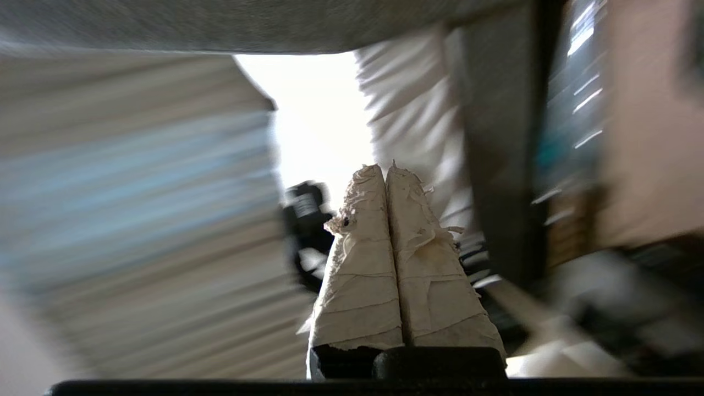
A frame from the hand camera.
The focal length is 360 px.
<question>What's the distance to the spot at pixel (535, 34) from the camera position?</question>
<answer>Roughly 799 mm.</answer>
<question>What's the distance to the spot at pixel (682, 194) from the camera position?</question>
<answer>Roughly 706 mm.</answer>
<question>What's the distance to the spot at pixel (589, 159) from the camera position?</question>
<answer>Roughly 845 mm.</answer>
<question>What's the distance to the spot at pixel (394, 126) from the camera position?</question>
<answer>Roughly 808 mm.</answer>
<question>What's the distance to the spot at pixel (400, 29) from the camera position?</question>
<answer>Roughly 700 mm.</answer>
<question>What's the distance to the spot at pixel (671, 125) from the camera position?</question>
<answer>Roughly 690 mm.</answer>
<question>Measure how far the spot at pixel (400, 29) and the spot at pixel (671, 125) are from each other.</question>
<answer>Roughly 565 mm.</answer>
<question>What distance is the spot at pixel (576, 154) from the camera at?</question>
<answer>Roughly 856 mm.</answer>
